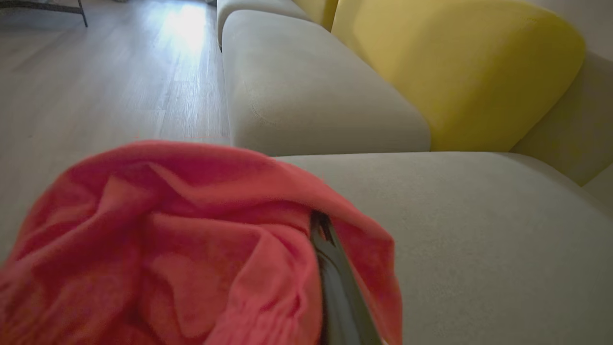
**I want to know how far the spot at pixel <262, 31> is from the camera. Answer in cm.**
Looks like 99.7 cm.

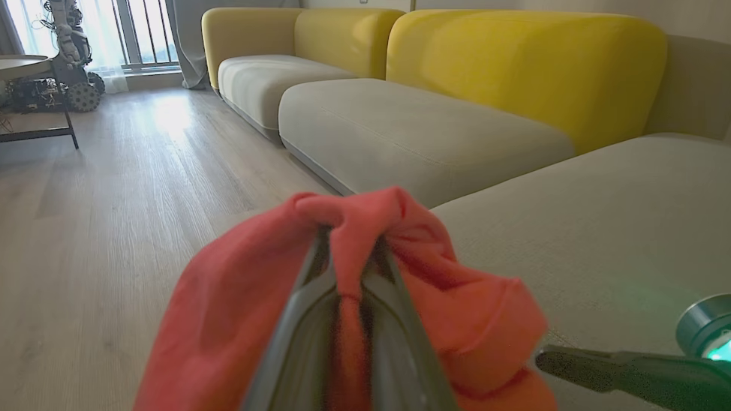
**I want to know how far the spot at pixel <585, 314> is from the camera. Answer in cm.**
Looks like 44.0 cm.

